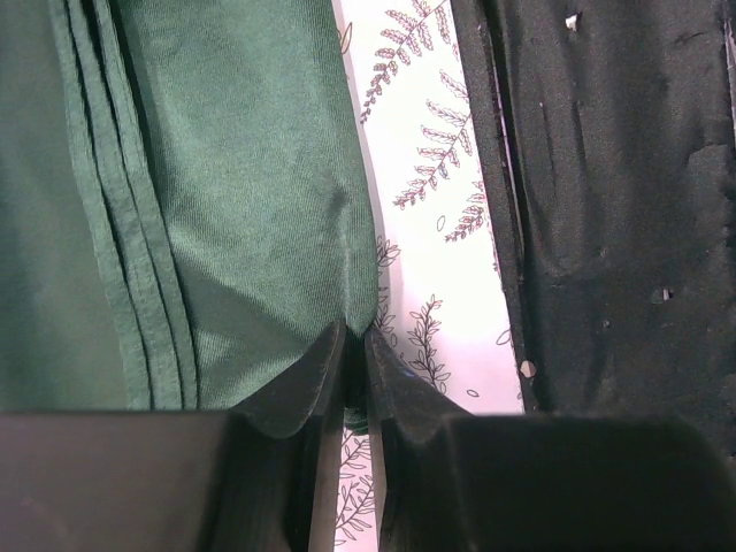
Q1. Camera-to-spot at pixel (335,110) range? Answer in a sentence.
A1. The spot at pixel (335,110) has a depth from the camera of 14.1 cm.

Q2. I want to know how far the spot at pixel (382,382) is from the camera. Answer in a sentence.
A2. The camera is separated from the spot at pixel (382,382) by 9.5 cm.

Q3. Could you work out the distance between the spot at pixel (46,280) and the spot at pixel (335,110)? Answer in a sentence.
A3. The 3D distance between the spot at pixel (46,280) and the spot at pixel (335,110) comes to 11.9 cm.

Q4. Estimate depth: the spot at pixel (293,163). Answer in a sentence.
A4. The camera's distance to the spot at pixel (293,163) comes out to 14.4 cm.

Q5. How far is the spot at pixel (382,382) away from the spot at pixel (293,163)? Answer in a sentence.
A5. Taking depth into account, the spot at pixel (382,382) and the spot at pixel (293,163) are 8.1 cm apart.

